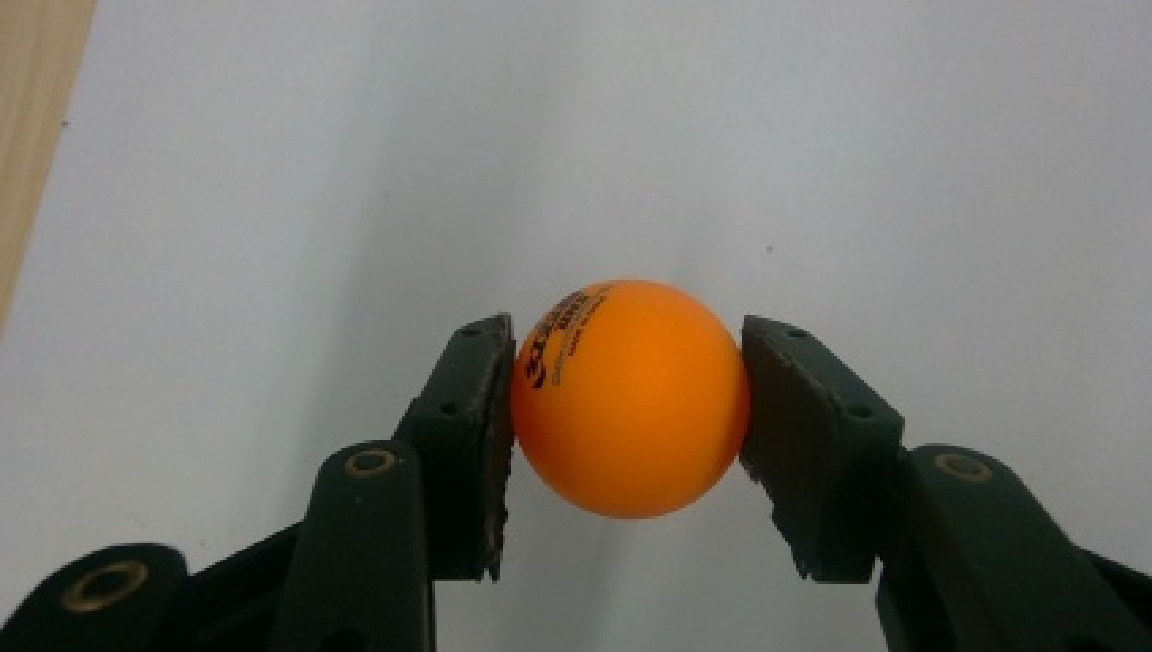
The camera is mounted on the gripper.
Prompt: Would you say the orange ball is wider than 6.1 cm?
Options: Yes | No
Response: No

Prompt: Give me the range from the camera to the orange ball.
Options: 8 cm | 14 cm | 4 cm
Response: 8 cm

